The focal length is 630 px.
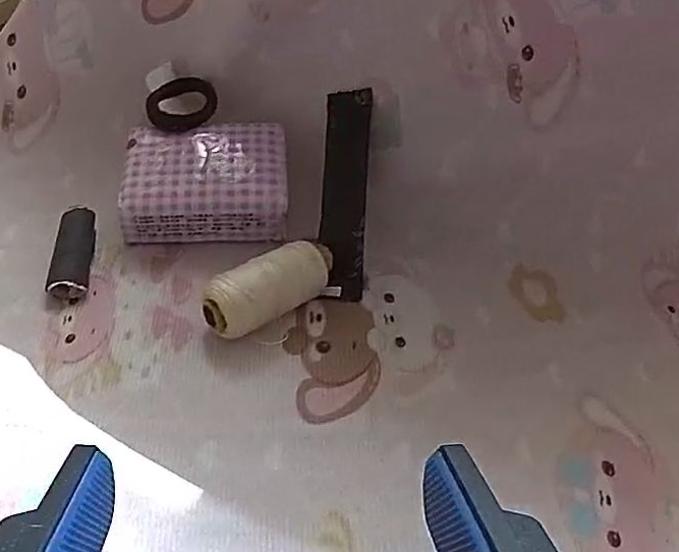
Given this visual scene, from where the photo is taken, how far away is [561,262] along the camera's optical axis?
0.913 ft

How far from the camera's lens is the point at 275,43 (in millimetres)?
277

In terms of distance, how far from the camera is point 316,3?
0.266m

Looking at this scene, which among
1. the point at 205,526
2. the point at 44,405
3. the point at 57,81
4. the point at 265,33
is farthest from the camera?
the point at 57,81

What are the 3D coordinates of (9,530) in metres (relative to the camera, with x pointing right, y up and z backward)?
(-0.050, -0.039, -0.081)

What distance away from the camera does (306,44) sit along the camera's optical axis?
27.6 centimetres

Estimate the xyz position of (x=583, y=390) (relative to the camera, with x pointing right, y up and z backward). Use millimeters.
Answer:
(95, -43, -227)

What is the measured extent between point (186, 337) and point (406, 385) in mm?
84

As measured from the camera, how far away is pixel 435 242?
0.282m

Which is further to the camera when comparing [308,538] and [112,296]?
[112,296]

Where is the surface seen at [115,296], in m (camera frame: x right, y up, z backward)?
(-0.092, -0.008, -0.245)

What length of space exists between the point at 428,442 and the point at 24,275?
0.598 ft

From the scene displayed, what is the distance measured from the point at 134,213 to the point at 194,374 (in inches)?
3.15

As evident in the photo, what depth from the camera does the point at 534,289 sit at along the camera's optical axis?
0.269 meters

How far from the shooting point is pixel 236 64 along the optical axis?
0.944 feet

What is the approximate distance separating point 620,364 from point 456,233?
9.4 centimetres

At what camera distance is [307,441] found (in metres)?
0.200

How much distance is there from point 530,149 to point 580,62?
44 mm

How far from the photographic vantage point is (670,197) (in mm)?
250

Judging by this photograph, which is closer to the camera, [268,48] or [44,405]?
[44,405]

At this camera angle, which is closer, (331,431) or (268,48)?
(331,431)

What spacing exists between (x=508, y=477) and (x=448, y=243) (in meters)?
0.118

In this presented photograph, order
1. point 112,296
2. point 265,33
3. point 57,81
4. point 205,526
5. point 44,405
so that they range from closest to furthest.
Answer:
point 205,526 → point 44,405 → point 112,296 → point 265,33 → point 57,81
